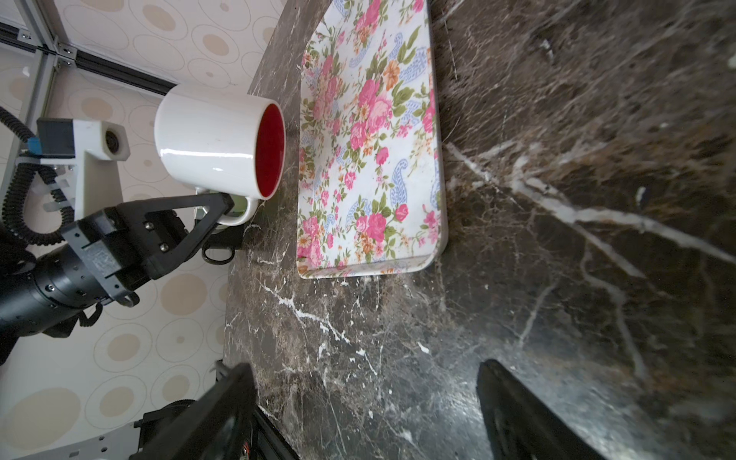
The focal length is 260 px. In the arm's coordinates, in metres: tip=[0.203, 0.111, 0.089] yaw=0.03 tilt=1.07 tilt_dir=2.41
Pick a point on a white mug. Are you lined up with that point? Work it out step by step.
White mug: at (218, 130)
Where the gripper would land if lowered straight down: (482, 341)
Offset right in the image ≈ -0.138 m
Offset up in the image ≈ 0.140 m
Image right, in the arm's axes = (cos(yaw), sin(yaw)) = (cos(0.03), sin(0.03)) = (1.000, 0.030)
Image up, in the arm's axes = (-sin(yaw), cos(yaw)) = (-0.030, 1.000)
Move = offset right × image right + offset up × image up = -0.138 × (1.000, 0.030) + 0.140 × (-0.030, 1.000) = (-0.142, 0.136) m
Goal = tip + move = (0.203, 0.111) + (-0.142, 0.136) = (0.061, 0.247) m
Length of the move = √((-0.142)² + 0.136²) = 0.197 m
Lined up (within 0.02 m)? 0.197 ≥ 0.02, so no
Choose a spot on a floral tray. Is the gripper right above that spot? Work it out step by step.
Floral tray: at (372, 183)
Where the gripper would land if lowered straight down: (482, 341)
Offset right in the image ≈ -0.090 m
Offset up in the image ≈ 0.111 m
Image right, in the arm's axes = (cos(yaw), sin(yaw)) = (cos(0.03), sin(0.03)) = (1.000, 0.030)
Image up, in the arm's axes = (-sin(yaw), cos(yaw)) = (-0.030, 1.000)
Move = offset right × image right + offset up × image up = -0.090 × (1.000, 0.030) + 0.111 × (-0.030, 1.000) = (-0.093, 0.108) m
Goal = tip + move = (0.203, 0.111) + (-0.093, 0.108) = (0.110, 0.219) m
Length of the move = √((-0.093)² + 0.108²) = 0.143 m
Lined up (within 0.02 m)? 0.143 ≥ 0.02, so no
